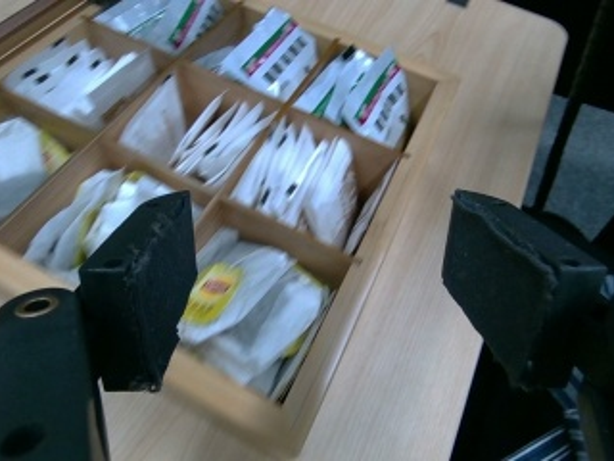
[INFO] lens-to-point at column 229, row 335 distance (mm): 167
[INFO] the point at column 219, row 340 observed depth (mm): 164
[INFO] viewer distance to the point at column 89, row 223 (mm): 184
[INFO] closest to lens, the point at column 430, row 202 or the point at column 246, row 129: point at column 246, row 129
[INFO] viewer distance to the point at column 165, row 54 (mm): 237
[INFO] the point at column 187, row 39 distance to camera (mm): 250
[INFO] the point at column 89, row 223 / the point at column 229, row 335 distance (mm): 83
